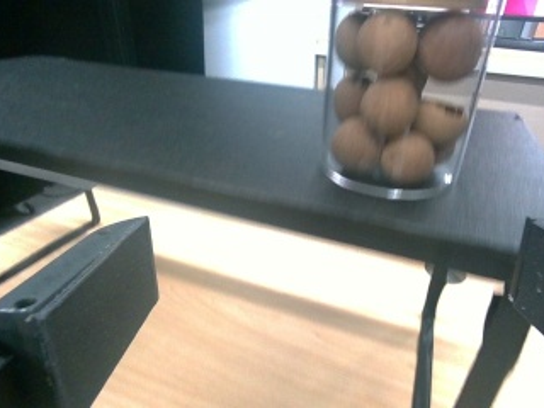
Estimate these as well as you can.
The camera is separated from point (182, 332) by 346 mm.
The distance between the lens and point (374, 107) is 150 mm.
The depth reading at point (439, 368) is 311 mm.
